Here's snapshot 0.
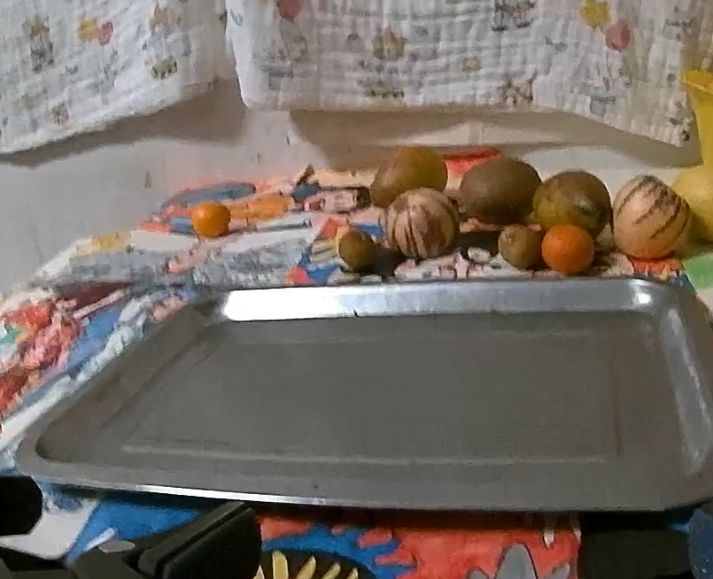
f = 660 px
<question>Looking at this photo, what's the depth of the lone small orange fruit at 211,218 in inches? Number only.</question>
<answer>22.6</answer>
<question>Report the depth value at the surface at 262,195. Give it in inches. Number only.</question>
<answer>26.6</answer>
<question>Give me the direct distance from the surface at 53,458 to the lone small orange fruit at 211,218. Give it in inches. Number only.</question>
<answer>12.9</answer>
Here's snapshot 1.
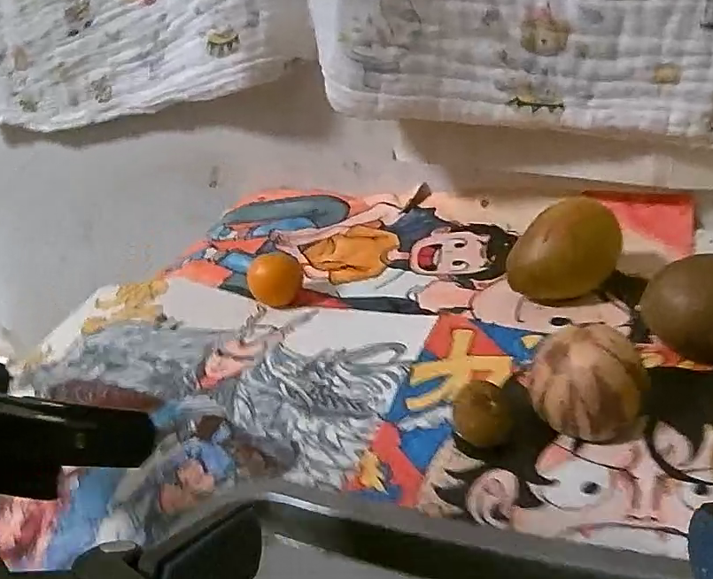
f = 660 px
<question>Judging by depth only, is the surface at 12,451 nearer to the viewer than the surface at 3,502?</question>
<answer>yes</answer>
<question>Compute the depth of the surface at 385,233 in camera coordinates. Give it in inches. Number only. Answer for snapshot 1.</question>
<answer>18.8</answer>
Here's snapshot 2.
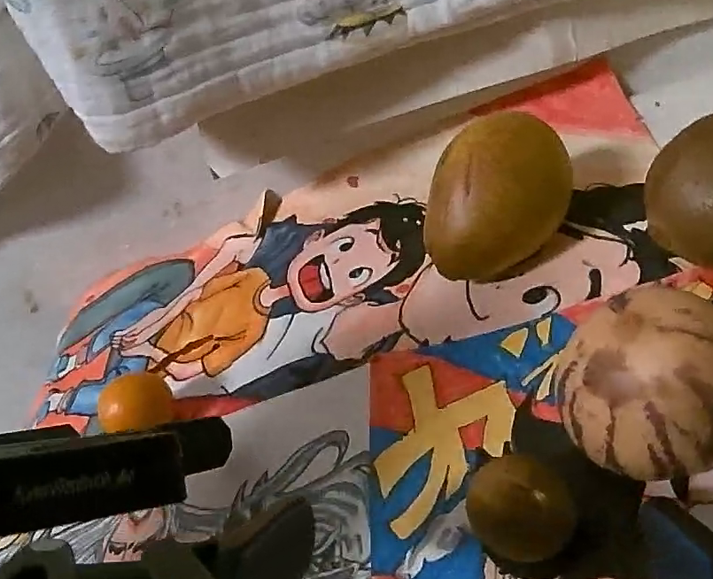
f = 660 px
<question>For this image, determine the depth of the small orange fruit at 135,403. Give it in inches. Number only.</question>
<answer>10.6</answer>
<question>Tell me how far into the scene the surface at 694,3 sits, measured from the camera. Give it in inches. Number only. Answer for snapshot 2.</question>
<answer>10.9</answer>
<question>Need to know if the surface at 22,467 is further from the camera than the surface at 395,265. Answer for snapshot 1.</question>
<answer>no</answer>
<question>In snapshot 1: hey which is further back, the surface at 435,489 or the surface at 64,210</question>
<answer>surface at 64,210</answer>
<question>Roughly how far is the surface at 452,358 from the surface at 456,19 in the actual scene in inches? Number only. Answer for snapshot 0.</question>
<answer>15.2</answer>
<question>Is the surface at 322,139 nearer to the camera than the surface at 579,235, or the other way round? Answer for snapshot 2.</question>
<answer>surface at 579,235</answer>
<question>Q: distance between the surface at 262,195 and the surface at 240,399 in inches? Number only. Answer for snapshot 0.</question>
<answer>15.4</answer>
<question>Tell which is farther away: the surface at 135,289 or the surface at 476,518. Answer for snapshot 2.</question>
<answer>surface at 135,289</answer>
